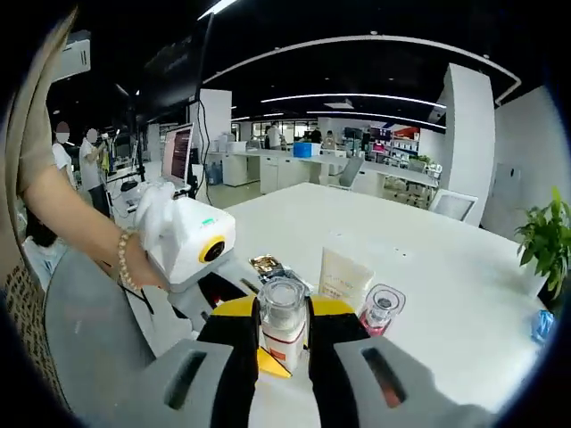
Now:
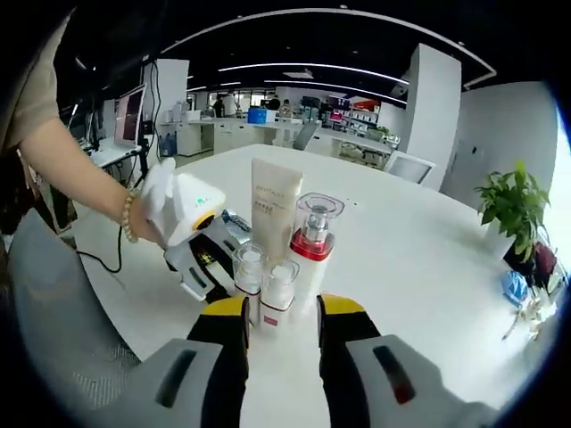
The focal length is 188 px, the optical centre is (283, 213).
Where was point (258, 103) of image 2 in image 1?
[301, 134]
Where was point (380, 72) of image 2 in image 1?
[416, 98]
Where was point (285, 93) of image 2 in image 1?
[328, 123]
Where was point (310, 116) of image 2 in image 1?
[353, 148]
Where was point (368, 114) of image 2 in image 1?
[408, 142]
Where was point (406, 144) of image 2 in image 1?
[448, 174]
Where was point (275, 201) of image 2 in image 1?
[343, 290]
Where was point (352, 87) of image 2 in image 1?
[392, 115]
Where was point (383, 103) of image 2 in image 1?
[422, 130]
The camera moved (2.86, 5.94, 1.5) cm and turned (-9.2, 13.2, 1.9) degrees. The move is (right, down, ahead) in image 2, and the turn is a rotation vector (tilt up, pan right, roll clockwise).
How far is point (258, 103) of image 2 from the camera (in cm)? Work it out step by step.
In image 1: (301, 134)
Lens distortion: too large to triangulate
Estimated depth ~ 488.6 cm
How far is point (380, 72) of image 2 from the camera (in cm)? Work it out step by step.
In image 1: (416, 98)
Lens distortion: too large to triangulate
Estimated depth ~ 308.3 cm
